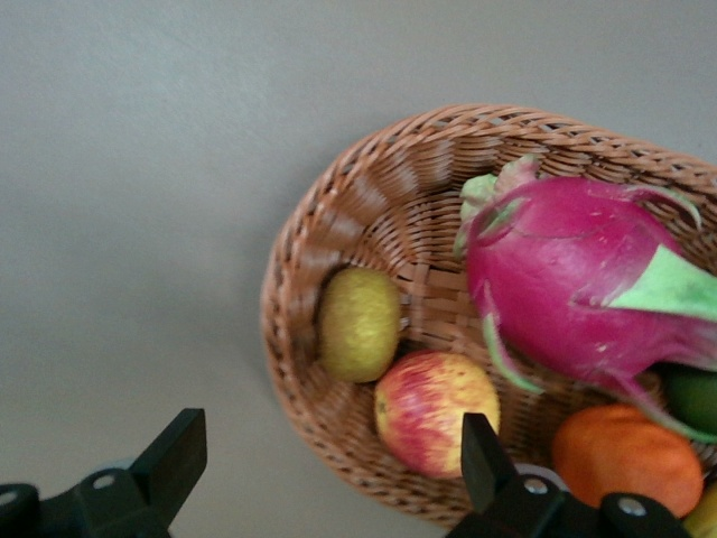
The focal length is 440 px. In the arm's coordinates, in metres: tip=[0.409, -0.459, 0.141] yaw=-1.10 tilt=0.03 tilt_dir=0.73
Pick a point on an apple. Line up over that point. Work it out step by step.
Apple: pixel (427, 392)
Going straight down, the gripper lands at: (345, 376)
Offset right in the image: about 0.045 m
Offset up in the image: about -0.006 m
Image right, in the arm's axes = (cos(yaw), sin(yaw)) = (cos(-1.10), sin(-1.10)) = (0.454, -0.891)
Image up, in the arm's axes = (-sin(yaw), cos(yaw)) = (0.891, 0.454)
Move = offset right * image right + offset up * image up = 0.045 * (0.454, -0.891) + (-0.006) * (0.891, 0.454) = (0.015, -0.043) m
Goal = tip + move = (0.409, -0.459) + (0.015, -0.043) = (0.424, -0.502) m
Distance to move = sqrt(0.015^2 + (-0.043)^2) = 0.046 m
Lined up already (within 0.02 m)? 0.046 >= 0.02, so no
